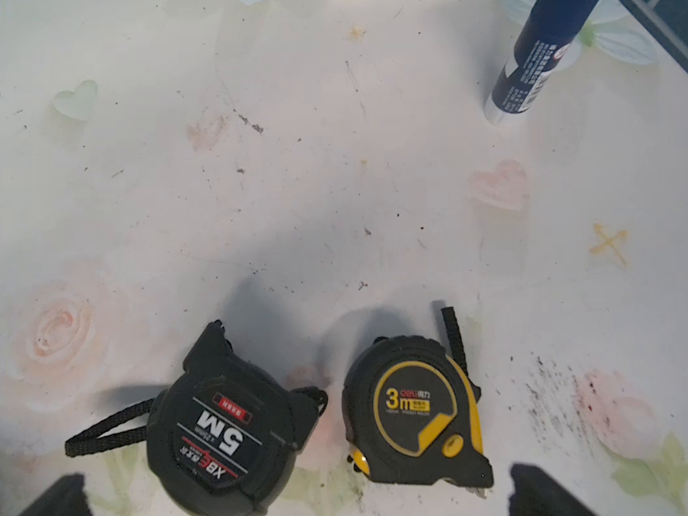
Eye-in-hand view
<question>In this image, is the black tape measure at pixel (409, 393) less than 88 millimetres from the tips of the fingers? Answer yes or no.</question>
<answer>No</answer>
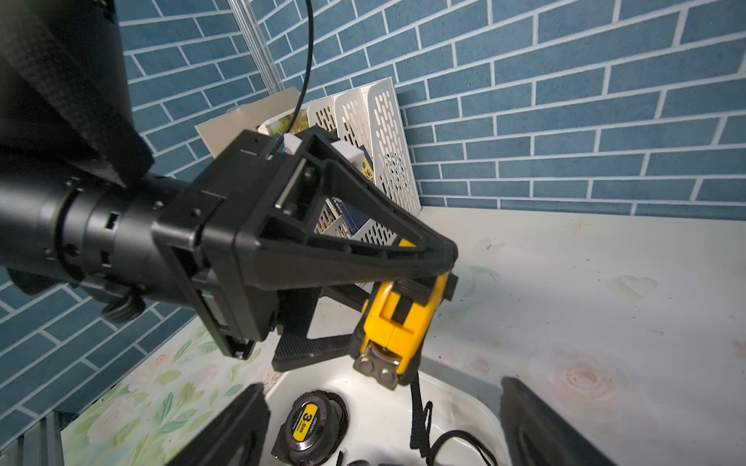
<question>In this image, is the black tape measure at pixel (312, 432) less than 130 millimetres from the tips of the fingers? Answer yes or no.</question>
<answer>No</answer>
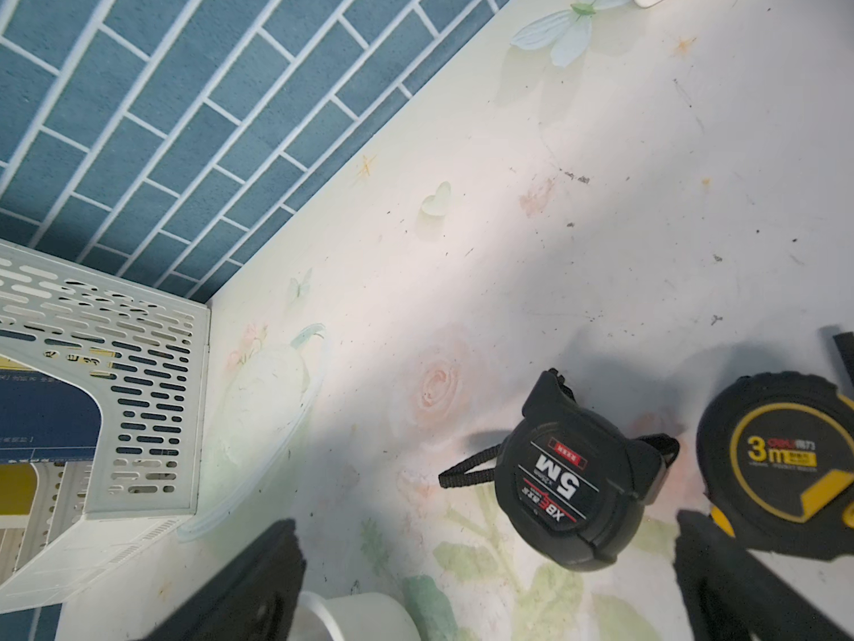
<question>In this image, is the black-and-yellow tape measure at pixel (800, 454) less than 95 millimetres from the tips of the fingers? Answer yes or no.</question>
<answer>No</answer>
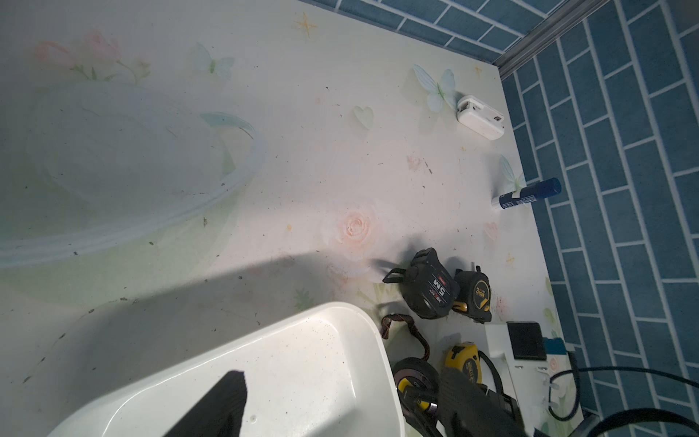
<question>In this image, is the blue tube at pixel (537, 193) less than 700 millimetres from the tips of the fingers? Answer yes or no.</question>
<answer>Yes</answer>
